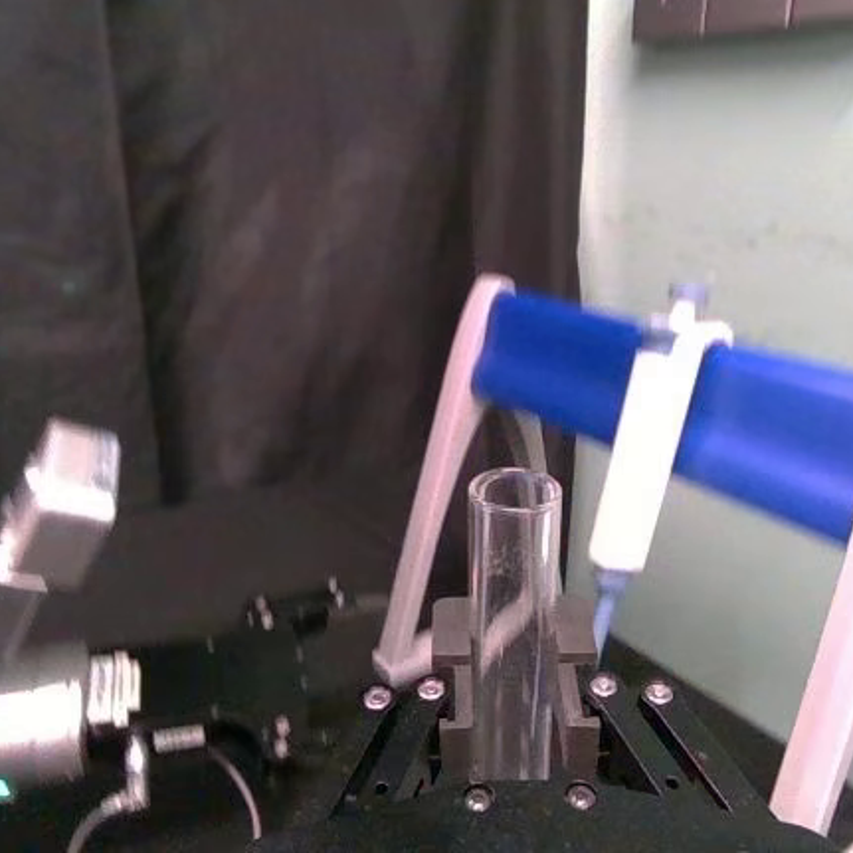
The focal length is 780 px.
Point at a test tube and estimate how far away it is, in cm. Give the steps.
Location: (511, 545)
Edges: (470, 624), (553, 624)
Apparent size = 553 - 470 = 83 px
Actual size ≈ 1.5 cm
Depth = focal length · actual size / apparent size = 780 · 1.5 / 83 = 14.1 cm
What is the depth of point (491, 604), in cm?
14.2
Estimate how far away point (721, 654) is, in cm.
88.0
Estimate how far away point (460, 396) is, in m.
0.510
